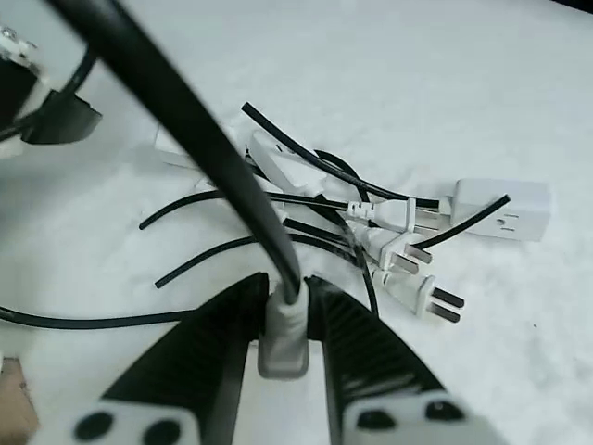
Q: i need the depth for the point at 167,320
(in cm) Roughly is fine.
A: 22 centimeters
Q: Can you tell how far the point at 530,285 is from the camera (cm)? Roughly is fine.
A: 23 centimeters
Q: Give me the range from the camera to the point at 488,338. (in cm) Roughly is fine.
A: 21 centimeters
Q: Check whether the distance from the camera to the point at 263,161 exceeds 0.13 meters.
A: yes
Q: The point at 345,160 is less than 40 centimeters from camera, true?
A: yes
